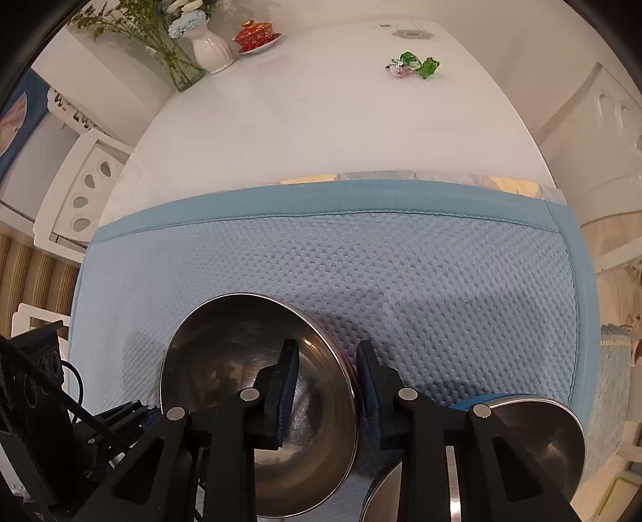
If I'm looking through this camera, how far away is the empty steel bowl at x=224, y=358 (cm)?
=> 13.8 centimeters
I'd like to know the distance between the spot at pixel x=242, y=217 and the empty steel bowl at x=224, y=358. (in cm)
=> 12.5 centimeters
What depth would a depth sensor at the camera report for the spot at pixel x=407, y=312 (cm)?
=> 14.8 centimeters
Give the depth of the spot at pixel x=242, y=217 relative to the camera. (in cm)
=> 20.6 centimeters
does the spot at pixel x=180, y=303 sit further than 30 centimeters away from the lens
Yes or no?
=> no
